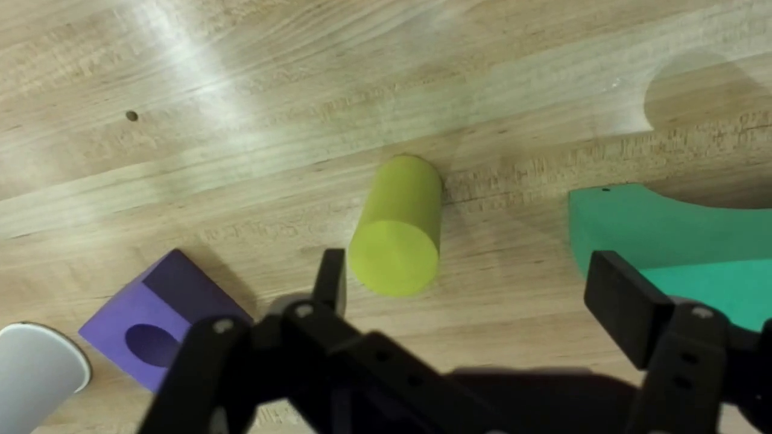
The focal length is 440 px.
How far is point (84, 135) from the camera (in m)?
0.261
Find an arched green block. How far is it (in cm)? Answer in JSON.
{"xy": [698, 248], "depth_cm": 17.4}
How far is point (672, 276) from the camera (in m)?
0.168
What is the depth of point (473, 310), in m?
0.282
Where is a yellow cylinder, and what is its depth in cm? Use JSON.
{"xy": [395, 242], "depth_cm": 17.8}
